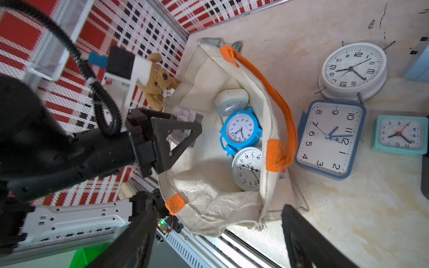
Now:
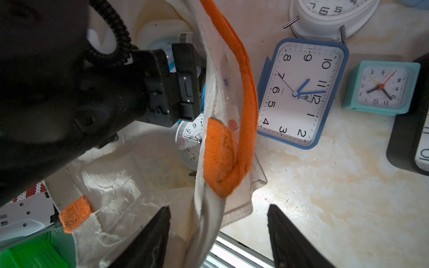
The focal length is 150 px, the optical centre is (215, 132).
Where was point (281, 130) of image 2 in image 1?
[318, 163]
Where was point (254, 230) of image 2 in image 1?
hidden
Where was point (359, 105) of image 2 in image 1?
[382, 147]
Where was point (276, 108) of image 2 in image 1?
[312, 147]
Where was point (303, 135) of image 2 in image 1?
[337, 168]
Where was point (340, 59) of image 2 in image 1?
[361, 114]
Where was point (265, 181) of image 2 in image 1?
[307, 209]
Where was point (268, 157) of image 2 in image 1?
[308, 187]
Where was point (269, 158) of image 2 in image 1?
[310, 189]
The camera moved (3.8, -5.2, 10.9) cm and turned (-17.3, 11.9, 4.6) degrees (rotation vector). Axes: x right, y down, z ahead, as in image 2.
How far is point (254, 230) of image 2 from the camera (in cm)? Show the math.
Match in image 1: hidden, so can't triangulate
Estimated depth ≈ 28.5 cm
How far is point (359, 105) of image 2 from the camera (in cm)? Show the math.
Match in image 1: (382, 147)
Lens distortion: small
With the camera's turn undone = (382, 147) rotated by (17.3, -11.9, -4.6) degrees = (327, 92)
Disparity in x = 327 − 359 = -32 px
Pixels from centre = 327 − 215 = 112 px
Depth = (focal length × move right − pixels from centre × move ahead) ÷ disparity = (150 × 3.8 − 112 × 10.9) ÷ (-32) = (570 − 1220.8) ÷ (-32) = -650.8 ÷ (-32) = 20.3 cm
